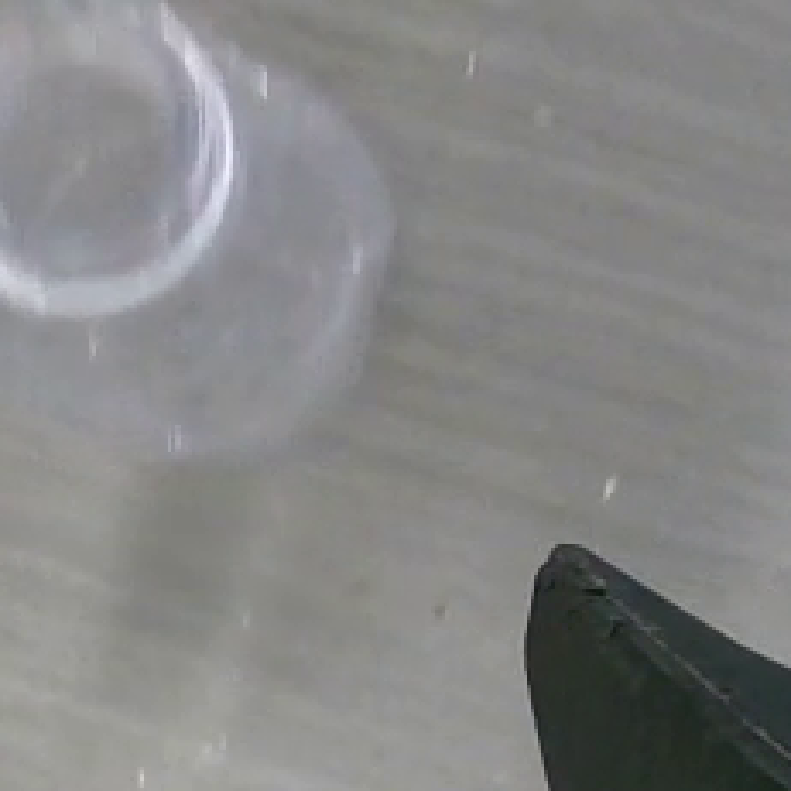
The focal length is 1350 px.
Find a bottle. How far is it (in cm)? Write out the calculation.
Pixel: (162, 220)
Endpoints: (68, 428), (215, 37)
Size in pixels = sqrt((215 - 68)^2 + (428 - 37)^2) = 418 px
Actual size: about 10.4 cm
Distance = focal length * actual size / size in pixels = 1350 * 10.4 / 418 = 33.6 cm
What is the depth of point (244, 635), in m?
0.322
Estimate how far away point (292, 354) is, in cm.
32.6
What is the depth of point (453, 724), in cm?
31.6
